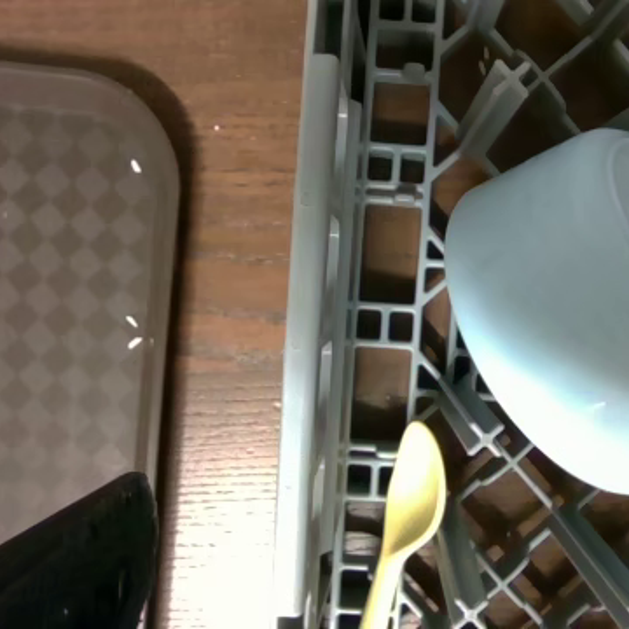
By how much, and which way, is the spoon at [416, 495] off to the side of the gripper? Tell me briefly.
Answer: The left/right gap between the gripper fingers and the spoon at [416, 495] measures 0.4in right.
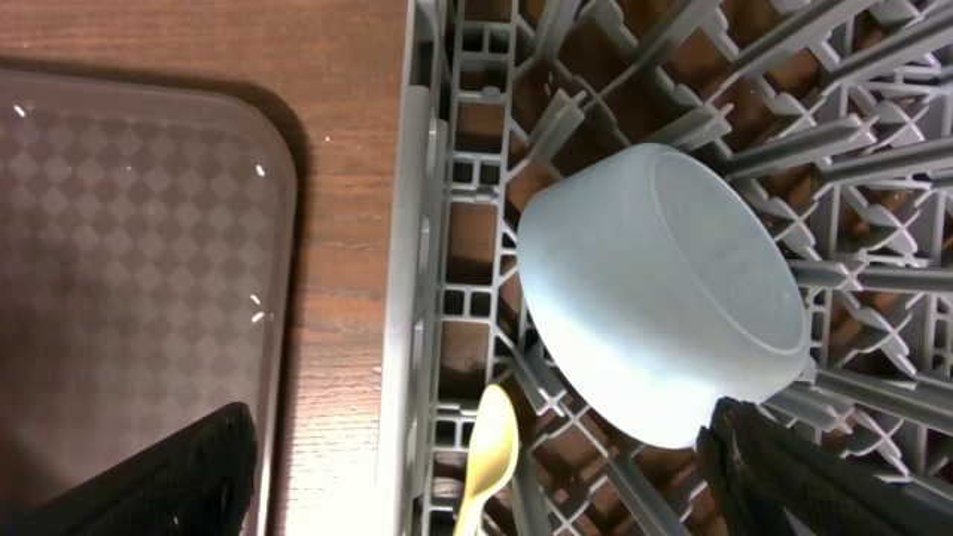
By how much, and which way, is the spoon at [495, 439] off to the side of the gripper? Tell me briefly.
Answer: The left/right gap between the gripper fingers and the spoon at [495, 439] measures 0.4in right.
